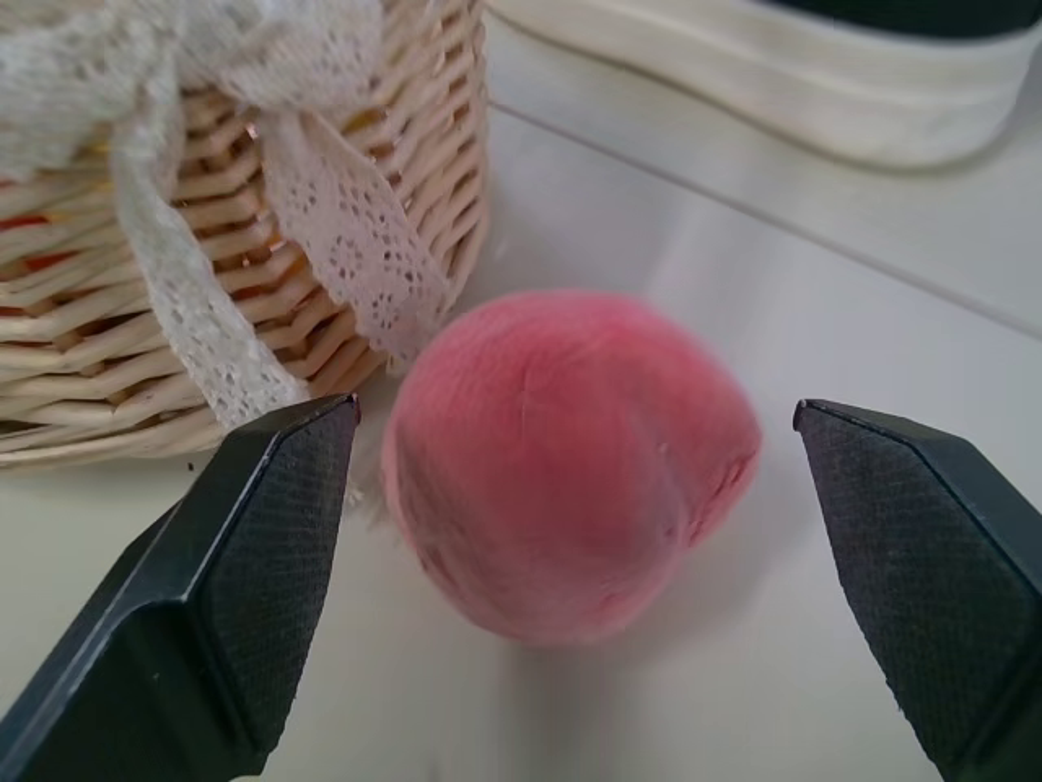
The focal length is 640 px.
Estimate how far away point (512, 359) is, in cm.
11.5
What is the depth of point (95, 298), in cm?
11.4
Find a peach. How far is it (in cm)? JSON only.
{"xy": [564, 481], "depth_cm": 11.0}
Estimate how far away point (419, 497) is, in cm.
11.3
